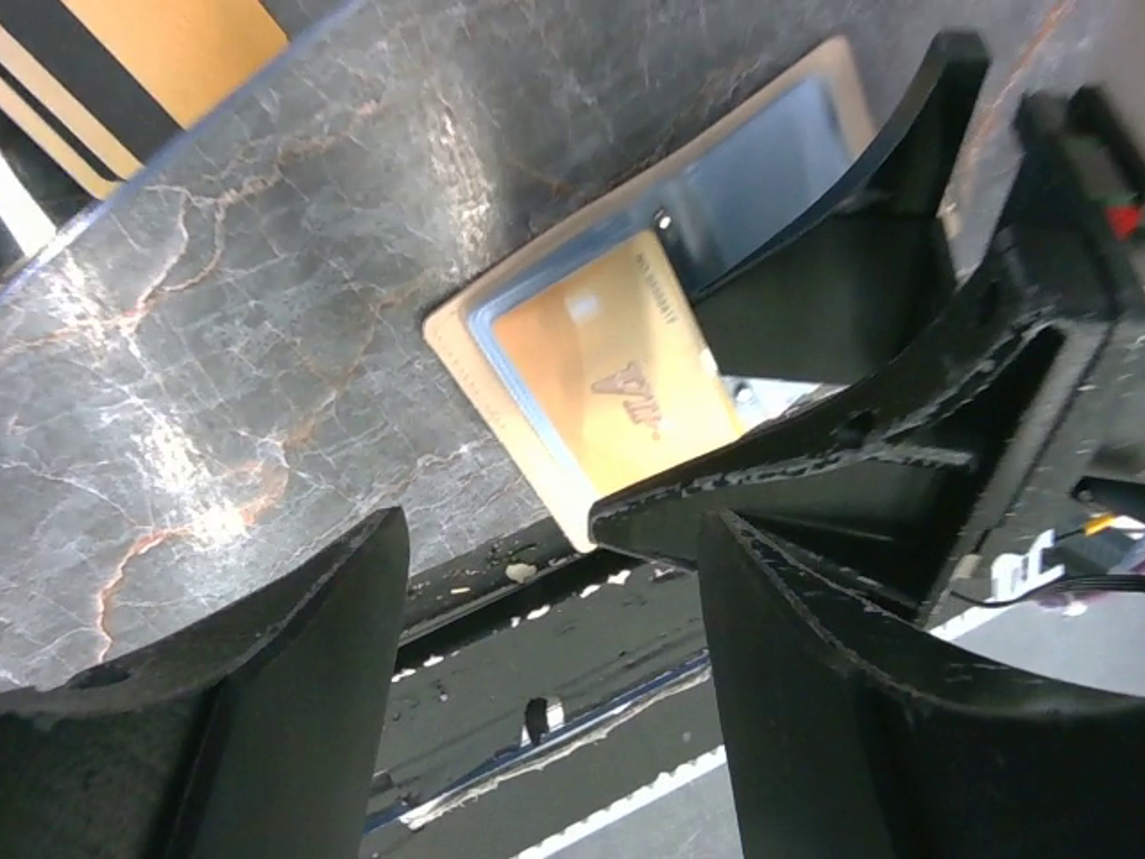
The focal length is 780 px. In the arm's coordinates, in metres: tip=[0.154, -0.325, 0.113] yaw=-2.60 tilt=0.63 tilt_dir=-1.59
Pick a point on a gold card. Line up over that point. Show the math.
Gold card: at (603, 344)
Spot straight below the gripper: (433, 382)
Error right in the picture ≈ 0.051 m
Error up in the picture ≈ 0.010 m
Picture right, in the arm's axes = (cos(yaw), sin(yaw)) = (cos(-2.60), sin(-2.60)) = (-0.857, -0.516)
Picture up, in the arm's axes = (-sin(yaw), cos(yaw)) = (0.516, -0.857)
Move = error right × picture right + error up × picture up = 0.051 × (-0.857, -0.516) + 0.010 × (0.516, -0.857) = (-0.039, -0.035) m
Goal = tip + move = (0.154, -0.325) + (-0.039, -0.035) = (0.115, -0.360) m
Distance to move = √((-0.039)² + (-0.035)²) = 0.052 m
Lined up already (within 0.02 m)? 0.052 ≥ 0.02, so no
